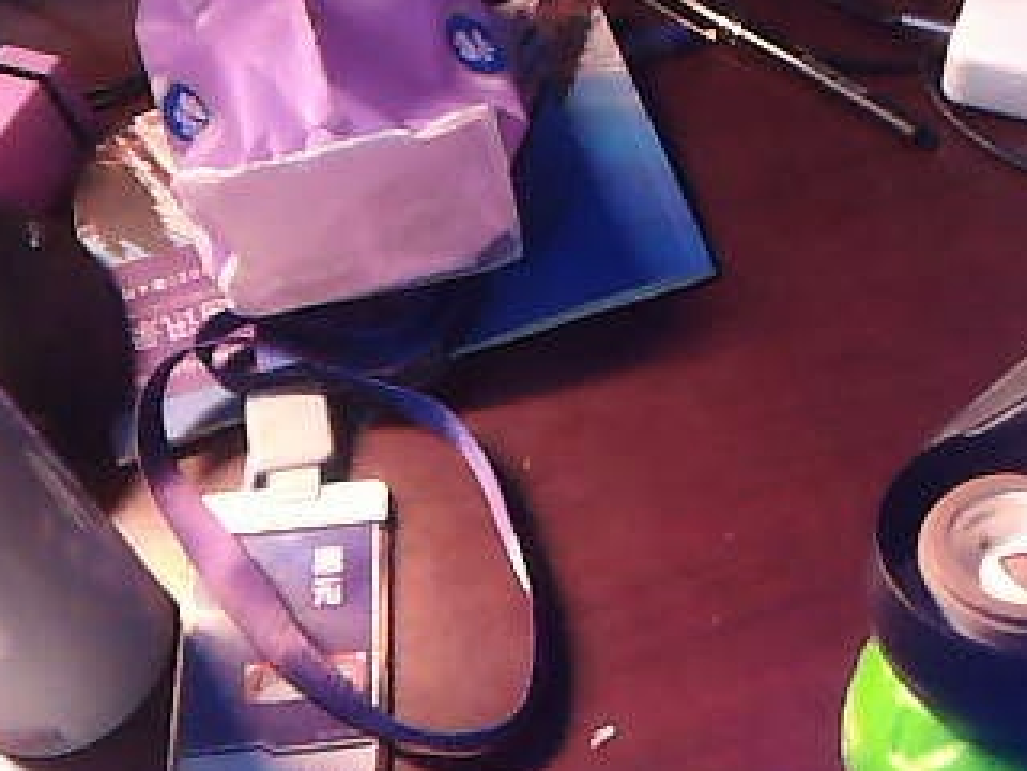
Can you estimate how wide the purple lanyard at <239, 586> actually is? 89 millimetres
